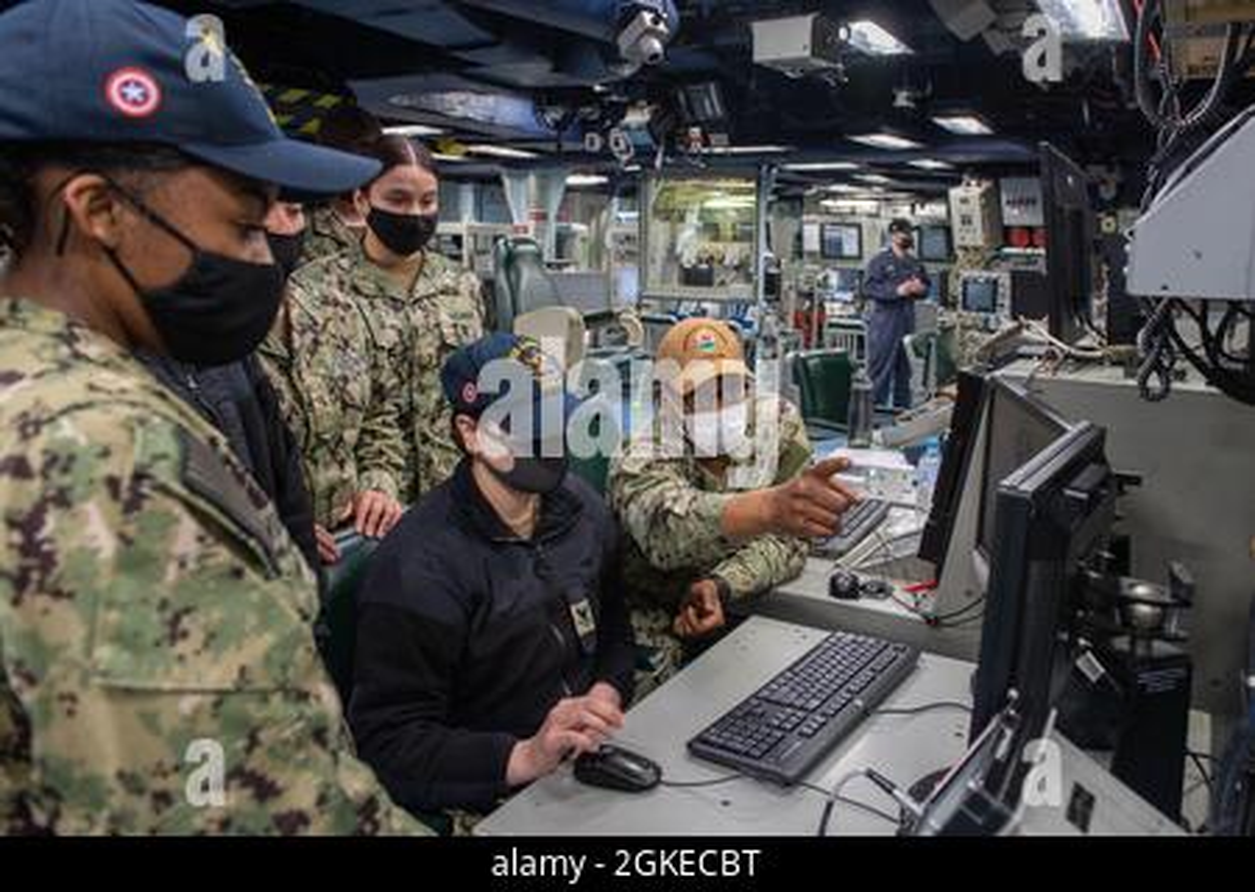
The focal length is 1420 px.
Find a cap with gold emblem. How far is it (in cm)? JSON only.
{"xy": [704, 352], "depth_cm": 246.8}
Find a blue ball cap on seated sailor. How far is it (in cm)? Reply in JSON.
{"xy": [511, 391], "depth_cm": 199.0}
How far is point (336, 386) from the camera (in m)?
2.551
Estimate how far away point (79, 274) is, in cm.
126.9
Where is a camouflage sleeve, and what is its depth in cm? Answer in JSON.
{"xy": [428, 363], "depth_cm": 279.0}
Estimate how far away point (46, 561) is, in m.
1.146
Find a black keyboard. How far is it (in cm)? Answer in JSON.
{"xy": [807, 709], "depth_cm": 183.9}
